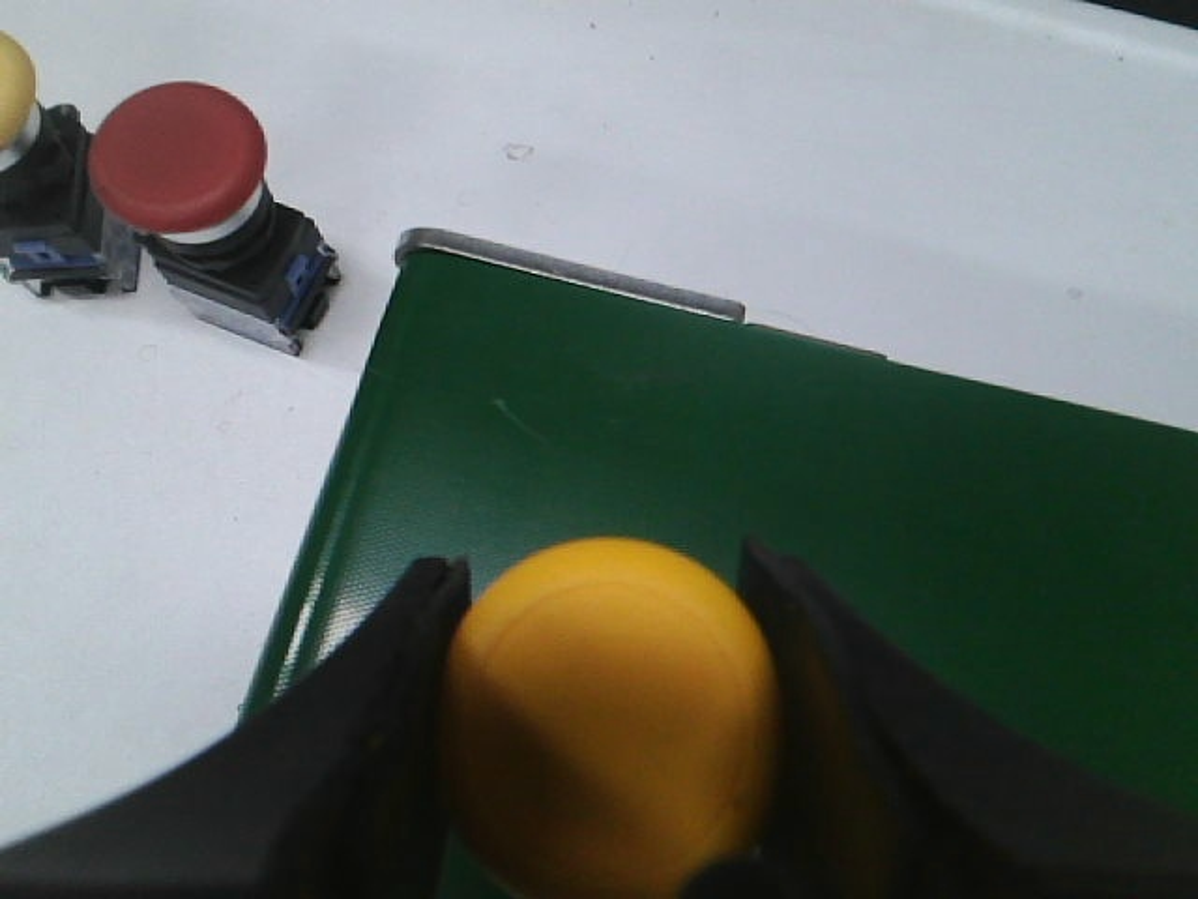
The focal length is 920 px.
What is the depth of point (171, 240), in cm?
21.9
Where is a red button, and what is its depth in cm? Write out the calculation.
Location: (176, 160)
Edge pixels: (90, 158), (264, 158)
Size in the image = 264 - 90 = 174 px
Physical size ~ 3.9 cm
Depth = focal length * physical size / size in the image = 920 * 3.9 / 174 = 20.6 cm
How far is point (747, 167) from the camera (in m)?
0.302
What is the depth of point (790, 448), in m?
0.197
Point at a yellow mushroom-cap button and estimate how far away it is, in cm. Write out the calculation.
Location: (19, 83)
Edge pixels: (17, 44), (17, 135)
Size in the image = 135 - 44 = 91 px
Physical size ~ 2.2 cm
Depth = focal length * physical size / size in the image = 920 * 2.2 / 91 = 22.2 cm
